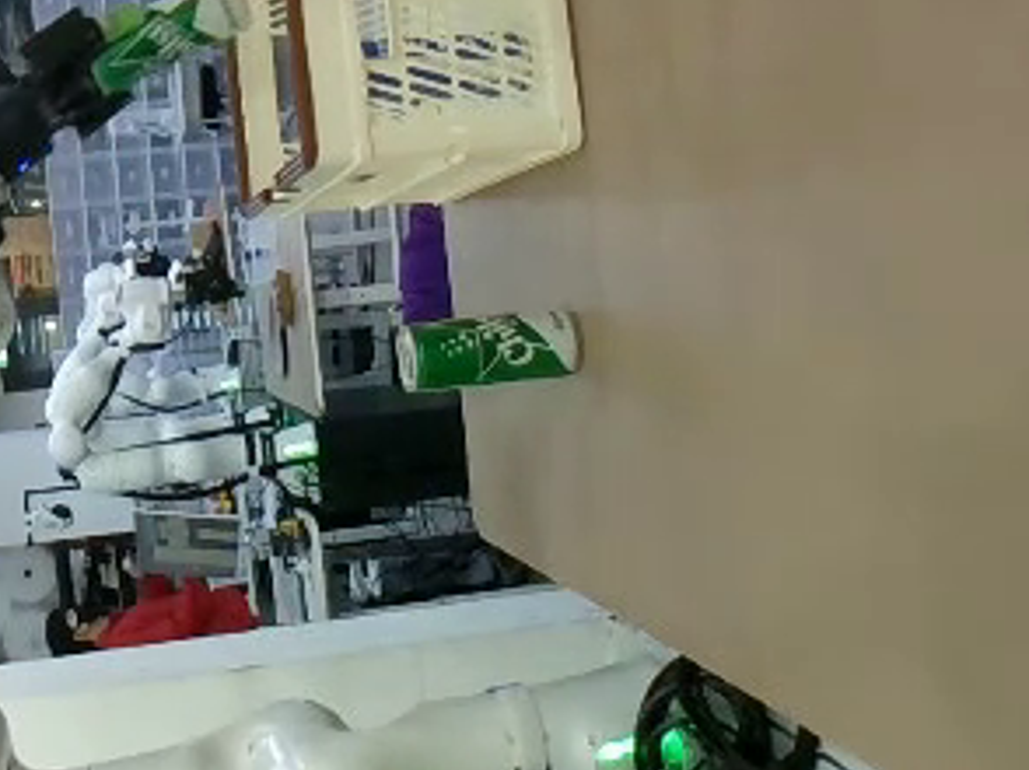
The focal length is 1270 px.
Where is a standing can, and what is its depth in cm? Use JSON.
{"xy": [491, 348], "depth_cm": 93.8}
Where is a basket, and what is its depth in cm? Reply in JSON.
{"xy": [414, 12], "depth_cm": 82.9}
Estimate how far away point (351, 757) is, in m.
1.08
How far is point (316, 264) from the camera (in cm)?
376.5
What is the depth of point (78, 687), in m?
1.95
